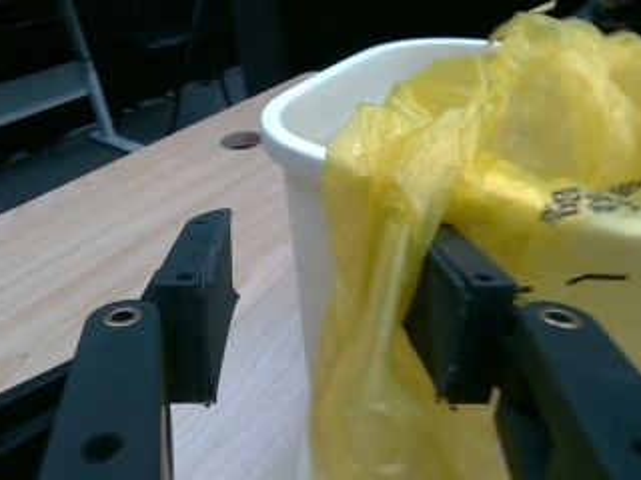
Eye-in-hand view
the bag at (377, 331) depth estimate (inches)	3.6
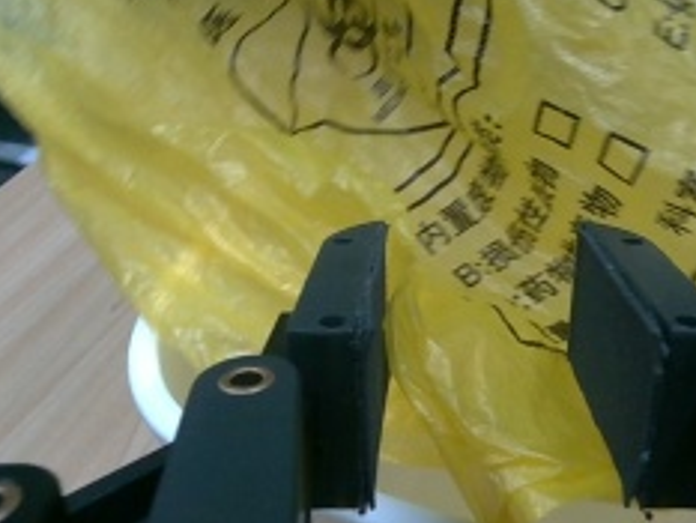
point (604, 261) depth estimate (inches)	3.6
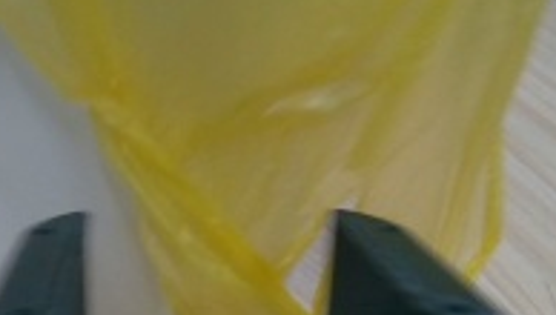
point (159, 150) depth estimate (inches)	4.5
